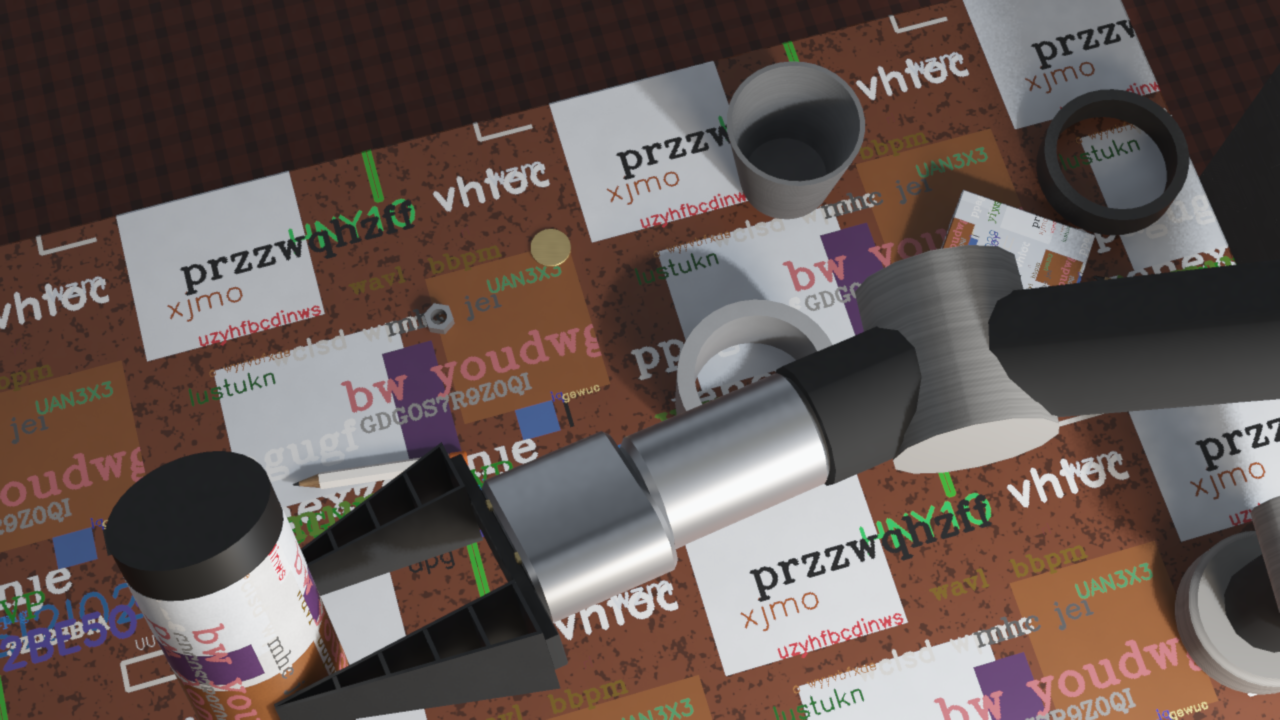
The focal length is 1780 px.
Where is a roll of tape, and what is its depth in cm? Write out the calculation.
Position in the image: (1134, 115)
Edge pixels: (1080, 227), (1145, 97)
Size in pixels = sqrt((1145 - 1080)^2 + (227 - 97)^2) = 145 px
Physical size ≈ 9.6 cm
Distance = focal length * physical size / size in pixels = 1780 * 9.6 / 145 = 117.8 cm
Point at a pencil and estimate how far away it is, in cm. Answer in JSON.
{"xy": [361, 474], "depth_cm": 106.1}
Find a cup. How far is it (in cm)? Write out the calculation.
Position in the image: (793, 136)
Edge pixels: (780, 63), (816, 208)
Size in pixels = sqrt((816 - 780)^2 + (208 - 63)^2) = 149 px
Physical size ≈ 9.1 cm
Distance = focal length * physical size / size in pixels = 1780 * 9.1 / 149 = 108.7 cm
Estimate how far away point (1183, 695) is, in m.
1.030
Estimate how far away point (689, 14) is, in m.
1.967
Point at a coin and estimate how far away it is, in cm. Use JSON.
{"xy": [550, 248], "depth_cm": 111.8}
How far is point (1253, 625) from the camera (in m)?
0.981
